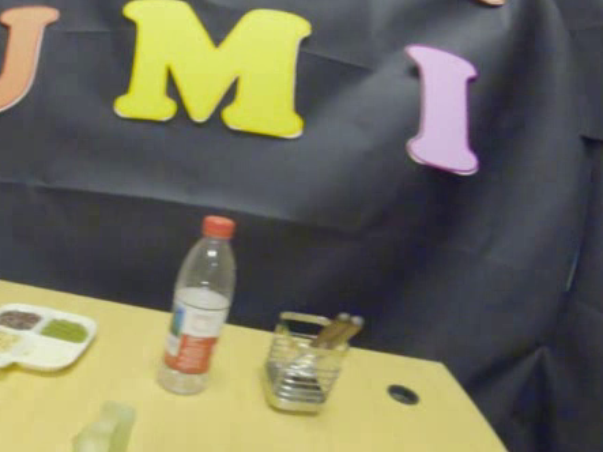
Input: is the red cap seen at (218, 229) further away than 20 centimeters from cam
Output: Yes.
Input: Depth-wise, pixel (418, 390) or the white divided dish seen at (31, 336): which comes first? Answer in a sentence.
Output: Depth-wise, of pixel (418, 390) and the white divided dish seen at (31, 336), the nearer is the white divided dish seen at (31, 336).
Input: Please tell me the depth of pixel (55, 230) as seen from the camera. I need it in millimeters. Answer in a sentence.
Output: The distance from the camera to pixel (55, 230) is 745 millimeters.
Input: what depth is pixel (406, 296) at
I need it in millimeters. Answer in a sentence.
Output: The range from the camera to pixel (406, 296) is 930 millimeters.
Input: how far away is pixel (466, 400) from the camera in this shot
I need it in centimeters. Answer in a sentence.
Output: The range from the camera to pixel (466, 400) is 67.9 centimeters.
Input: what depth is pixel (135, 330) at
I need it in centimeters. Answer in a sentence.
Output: From the viewpoint of this photo, pixel (135, 330) is 59.8 centimeters away.
